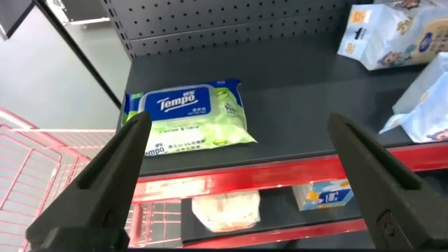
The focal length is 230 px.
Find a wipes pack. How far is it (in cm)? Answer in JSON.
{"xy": [186, 115], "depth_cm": 31.5}
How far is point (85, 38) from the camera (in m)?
1.906
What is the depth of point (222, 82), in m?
0.364
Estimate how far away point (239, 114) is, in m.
0.332
